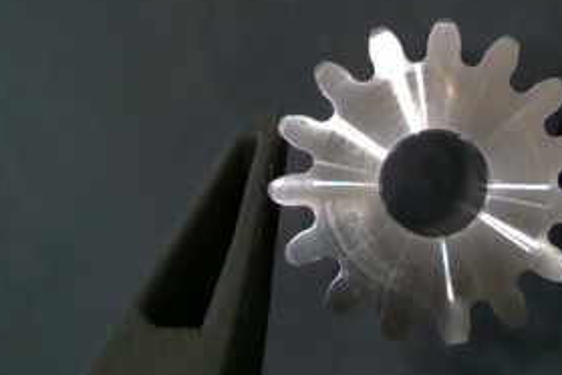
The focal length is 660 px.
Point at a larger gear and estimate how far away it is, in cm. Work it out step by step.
Position in the image: (438, 265)
Edges: (270, 183), (556, 183)
Size in pixels = 556 - 270 = 286 px
True size: about 4.2 cm
Depth = focal length * true size / size in pixels = 660 * 4.2 / 286 = 9.7 cm
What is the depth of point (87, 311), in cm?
18.7
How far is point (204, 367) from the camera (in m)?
0.071
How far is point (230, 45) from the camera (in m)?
0.178
